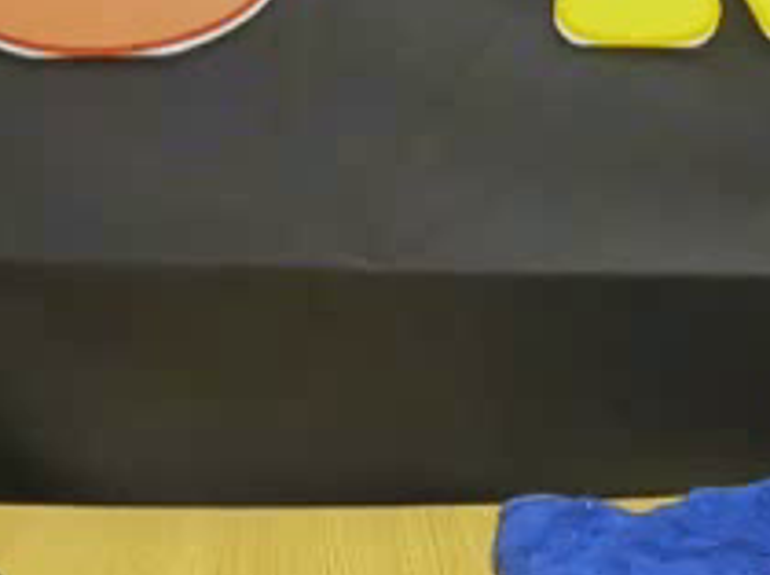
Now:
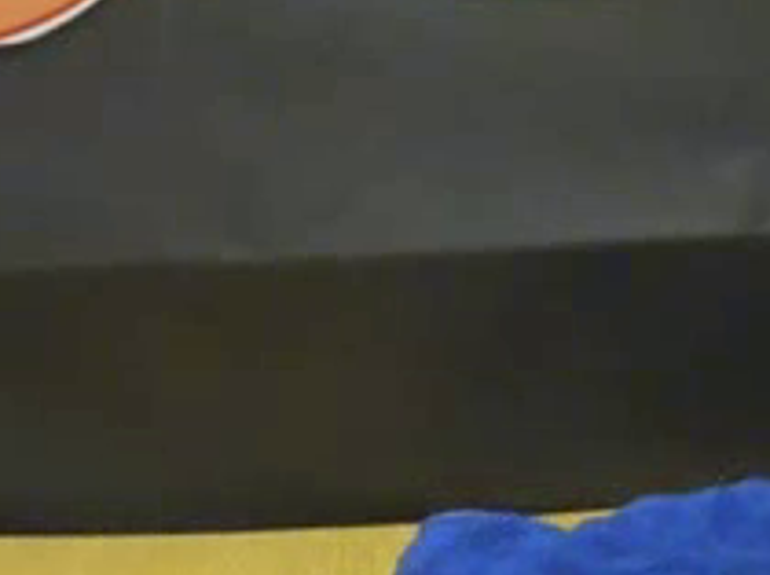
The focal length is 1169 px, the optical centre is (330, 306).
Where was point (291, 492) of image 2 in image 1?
[374, 473]
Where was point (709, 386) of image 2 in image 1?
[749, 399]
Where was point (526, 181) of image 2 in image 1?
[611, 218]
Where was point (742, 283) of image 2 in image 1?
out of view
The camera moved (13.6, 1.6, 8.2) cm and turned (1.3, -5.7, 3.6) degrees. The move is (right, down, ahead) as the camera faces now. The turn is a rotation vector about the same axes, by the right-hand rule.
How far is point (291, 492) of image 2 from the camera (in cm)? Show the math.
In image 1: (374, 473)
Lens distortion: too large to triangulate
Estimated depth ~ 65.1 cm
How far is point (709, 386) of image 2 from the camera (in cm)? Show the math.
In image 1: (749, 399)
Lens distortion: too large to triangulate
Estimated depth ~ 60.2 cm
